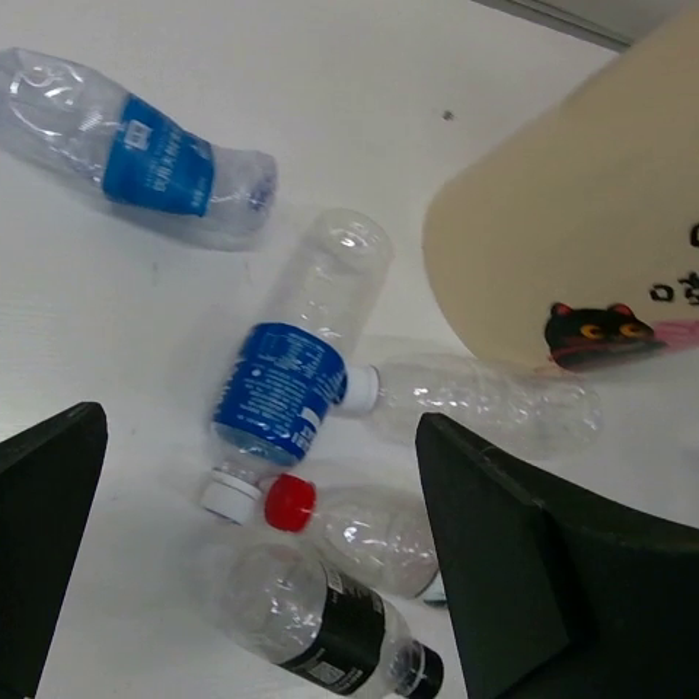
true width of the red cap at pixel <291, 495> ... 2.8 cm
